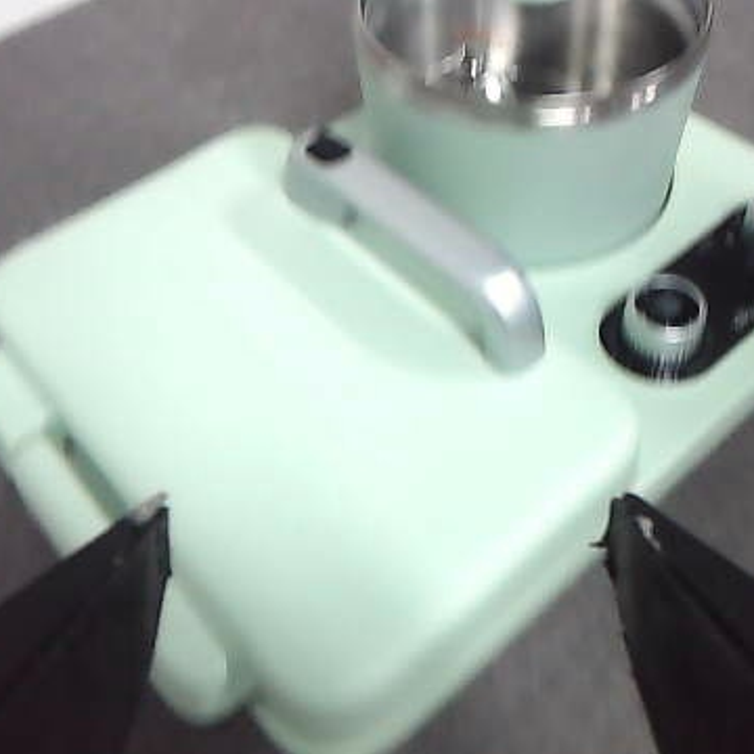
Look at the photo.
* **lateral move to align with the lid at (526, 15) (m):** right: 0.059
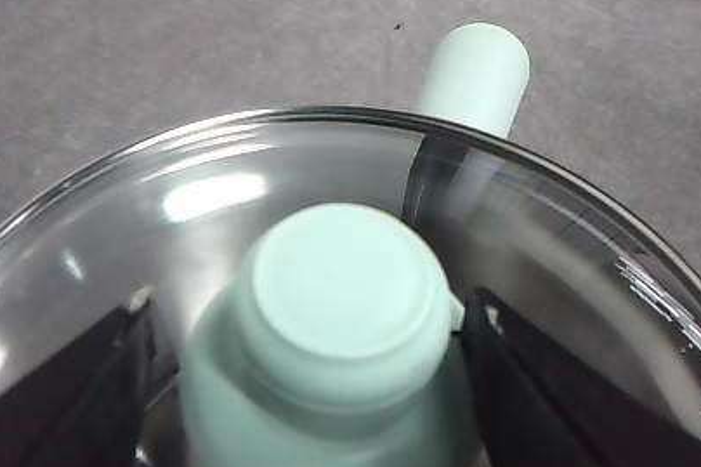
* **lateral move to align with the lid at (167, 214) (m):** left: 0.034
